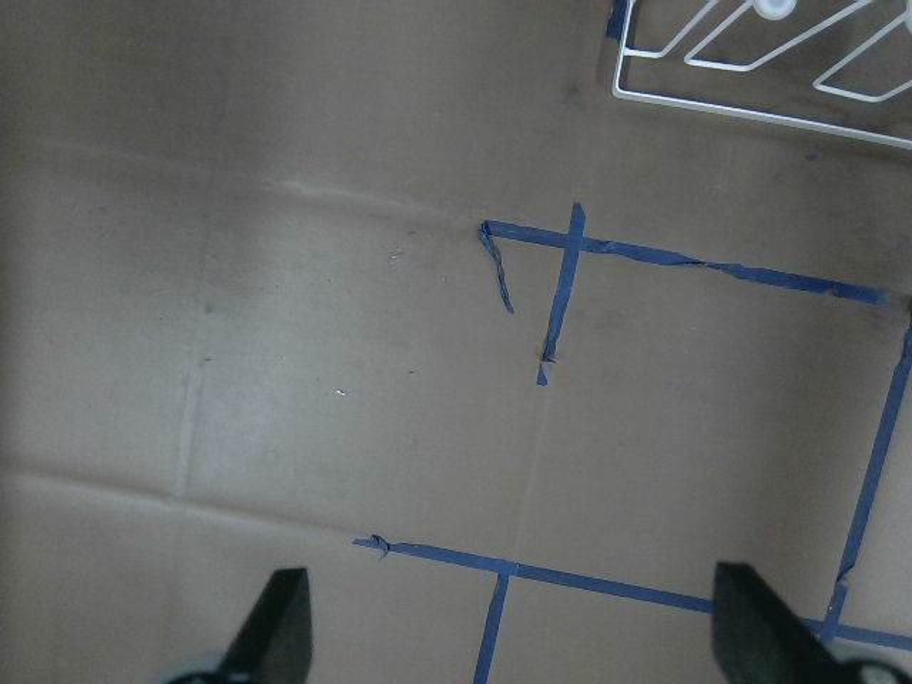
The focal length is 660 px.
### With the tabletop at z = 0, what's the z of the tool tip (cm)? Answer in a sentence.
The tips are 31.0 cm up.

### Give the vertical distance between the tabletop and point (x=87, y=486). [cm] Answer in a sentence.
Its height is 0.0 cm.

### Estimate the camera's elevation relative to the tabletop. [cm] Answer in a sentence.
The camera is at 46.1 cm.

